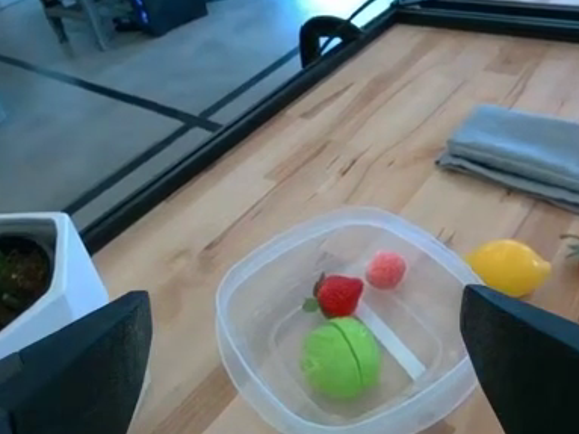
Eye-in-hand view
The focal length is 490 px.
(1) Holding the gripper still, which way must the yellow toy lemon be shifted, right or left as the camera sees it, to end up at the gripper?
Solution: Left.
(2) In a left-right flipped copy of this picture, which side would the red strawberry near 336,288 be on relative to the yellow toy lemon, right or left?
Solution: Right.
(3) Would pulling the pink toy to the right bring it closer to the centre of the photo?
Solution: No.
(4) If the gripper moved sideways into the pink toy, which side of the gripper, right or left, would lead into the contact, as the camera sees it?
Solution: Right.
